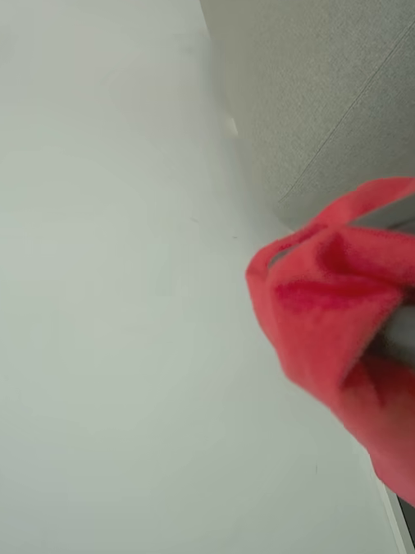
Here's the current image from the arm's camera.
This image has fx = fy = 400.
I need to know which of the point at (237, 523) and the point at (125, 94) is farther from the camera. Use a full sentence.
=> Between the point at (237, 523) and the point at (125, 94), the object deeper in the scene is the point at (125, 94).
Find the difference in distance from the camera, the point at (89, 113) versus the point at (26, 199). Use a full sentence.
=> The depth of the point at (89, 113) minus the depth of the point at (26, 199) comes out to 0.192 m.
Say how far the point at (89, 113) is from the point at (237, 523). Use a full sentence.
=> The vector from the point at (89, 113) to the point at (237, 523) has a length of 0.872 m.
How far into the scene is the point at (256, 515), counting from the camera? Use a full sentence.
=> The point at (256, 515) lies at roughly 0.574 m from the camera.
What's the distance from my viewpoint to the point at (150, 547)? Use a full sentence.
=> Judging by eye, the point at (150, 547) is 0.506 m from the camera.
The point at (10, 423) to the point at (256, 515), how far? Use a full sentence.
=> The vector from the point at (10, 423) to the point at (256, 515) has a length of 0.369 m.
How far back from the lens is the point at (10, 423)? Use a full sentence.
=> The point at (10, 423) has a depth from the camera of 0.536 m.
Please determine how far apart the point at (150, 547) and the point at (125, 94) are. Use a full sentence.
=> From the point at (150, 547) to the point at (125, 94) it is 0.970 m.
